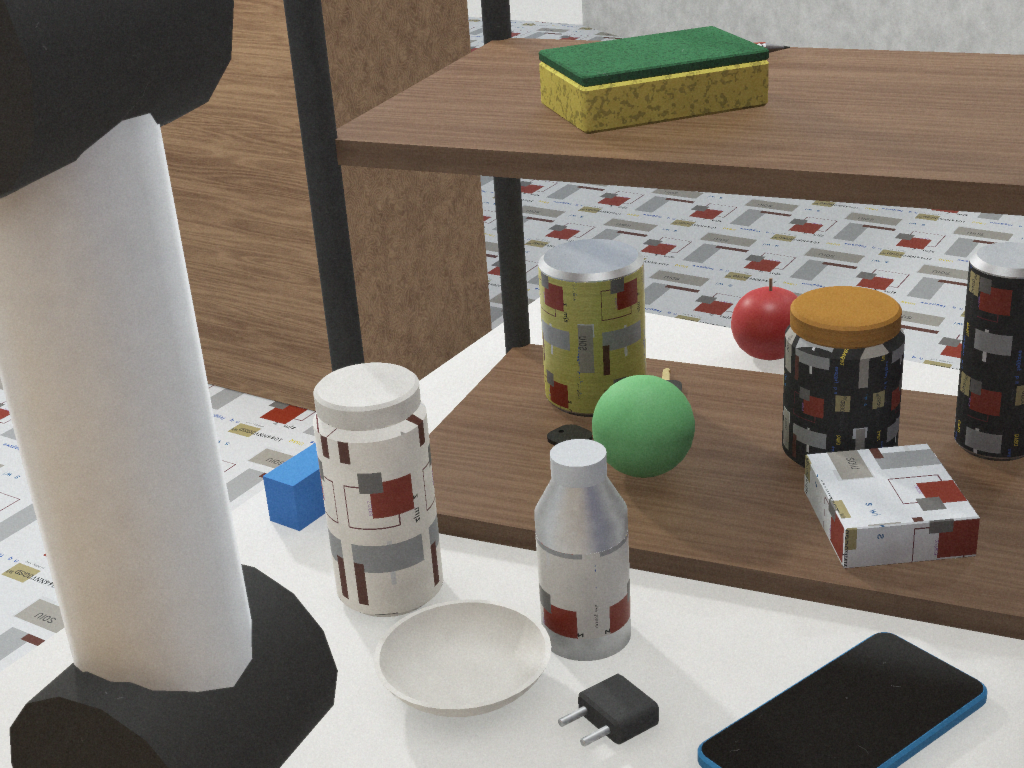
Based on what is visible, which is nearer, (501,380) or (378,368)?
(378,368)

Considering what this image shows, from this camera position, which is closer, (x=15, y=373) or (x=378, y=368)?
(x=15, y=373)

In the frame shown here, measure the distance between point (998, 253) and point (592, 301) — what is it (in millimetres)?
262

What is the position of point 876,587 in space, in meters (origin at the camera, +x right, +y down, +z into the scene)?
(0.206, 0.115, 0.792)

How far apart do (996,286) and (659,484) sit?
24.2 centimetres

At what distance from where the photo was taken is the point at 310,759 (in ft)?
2.346

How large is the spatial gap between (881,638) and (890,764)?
0.098 m

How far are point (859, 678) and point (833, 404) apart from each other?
201 mm

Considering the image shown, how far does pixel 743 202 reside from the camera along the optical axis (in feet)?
12.812

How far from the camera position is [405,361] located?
289.4 cm

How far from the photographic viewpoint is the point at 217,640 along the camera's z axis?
17.70 inches

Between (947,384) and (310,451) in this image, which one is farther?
(947,384)

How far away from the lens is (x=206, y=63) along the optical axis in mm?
397

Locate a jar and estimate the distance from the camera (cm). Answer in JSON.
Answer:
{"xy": [378, 488], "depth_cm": 77.6}

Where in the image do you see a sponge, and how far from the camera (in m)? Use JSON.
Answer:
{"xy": [653, 78], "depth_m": 0.778}

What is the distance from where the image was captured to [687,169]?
0.724 meters

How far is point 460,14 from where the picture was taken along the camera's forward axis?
2.826 metres

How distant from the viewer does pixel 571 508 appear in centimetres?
73.8

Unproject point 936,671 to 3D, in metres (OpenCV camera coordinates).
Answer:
(0.222, 0.151, 0.734)
